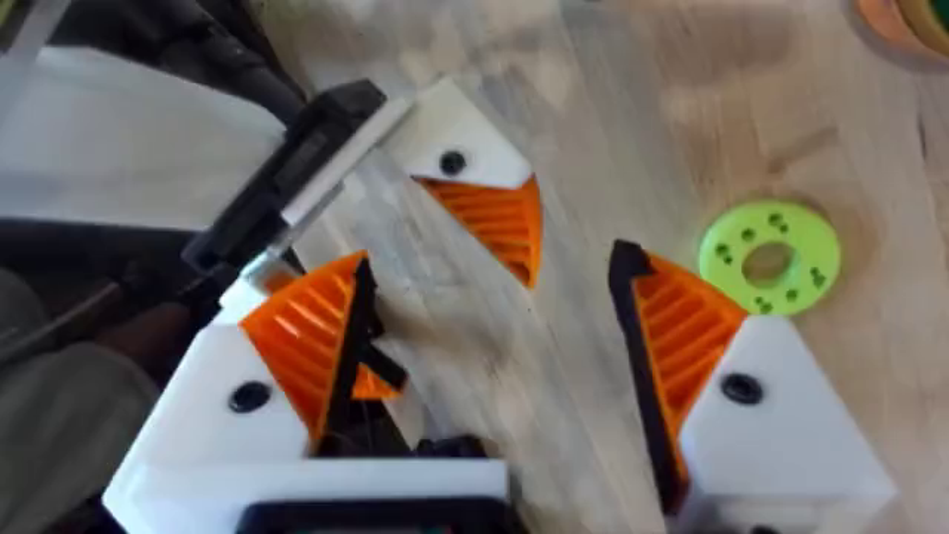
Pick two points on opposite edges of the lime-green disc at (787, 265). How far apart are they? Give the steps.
Real size ~ 8.8 cm
Edge pixels: (720, 217), (824, 292)
Size in the image = sqrt((824 - 720)**2 + (292 - 217)**2) = 128 px
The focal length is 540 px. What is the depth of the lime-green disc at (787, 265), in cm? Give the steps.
Depth = focal length * real size / size in the image = 540 * 8.8 / 128 = 37.1 cm
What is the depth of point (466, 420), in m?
0.49
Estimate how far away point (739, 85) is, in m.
0.36
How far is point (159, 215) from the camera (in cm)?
19.3
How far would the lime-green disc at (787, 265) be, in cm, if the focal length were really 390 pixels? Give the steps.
Depth = focal length * real size / size in the image = 390 * 8.8 / 128 = 26.8 cm
